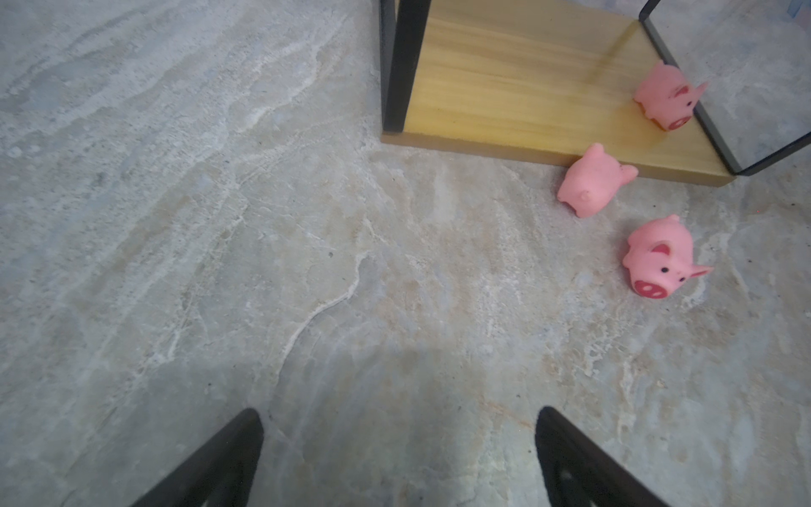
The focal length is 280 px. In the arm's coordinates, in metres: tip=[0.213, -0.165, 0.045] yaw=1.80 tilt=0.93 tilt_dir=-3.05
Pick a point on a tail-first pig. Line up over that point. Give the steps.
Tail-first pig: at (590, 182)
Where the gripper would land: (381, 420)
Offset right in the picture ≈ 0.124 m
Offset up in the picture ≈ 0.122 m
Picture right, in the arm's axes = (cos(yaw), sin(yaw)) = (cos(1.80), sin(1.80)) = (-0.227, 0.974)
Picture up, in the arm's axes = (-sin(yaw), cos(yaw)) = (-0.974, -0.227)
Move = offset right * picture right + offset up * picture up = 0.124 * (-0.227, 0.974) + 0.122 * (-0.974, -0.227) = (-0.147, 0.093) m
New position = tip + move = (0.213, -0.165) + (-0.147, 0.093) = (0.066, -0.072) m
Length of the move = sqrt((-0.147)^2 + 0.093^2) = 0.174 m
Lined up before moving (within 0.02 m)? 0.174 >= 0.02, so no
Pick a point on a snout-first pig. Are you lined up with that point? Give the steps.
Snout-first pig: at (658, 259)
Where the gripper would land: (381, 420)
Offset right in the picture ≈ 0.157 m
Offset up in the picture ≈ 0.076 m
Picture right, in the arm's axes = (cos(yaw), sin(yaw)) = (cos(1.80), sin(1.80)) = (-0.227, 0.974)
Picture up, in the arm's axes = (-sin(yaw), cos(yaw)) = (-0.974, -0.227)
Move = offset right * picture right + offset up * picture up = 0.157 * (-0.227, 0.974) + 0.076 * (-0.974, -0.227) = (-0.110, 0.136) m
New position = tip + move = (0.213, -0.165) + (-0.110, 0.136) = (0.103, -0.029) m
Length of the move = sqrt((-0.110)^2 + 0.136^2) = 0.175 m
Lined up (within 0.02 m)? 0.175 >= 0.02, so no
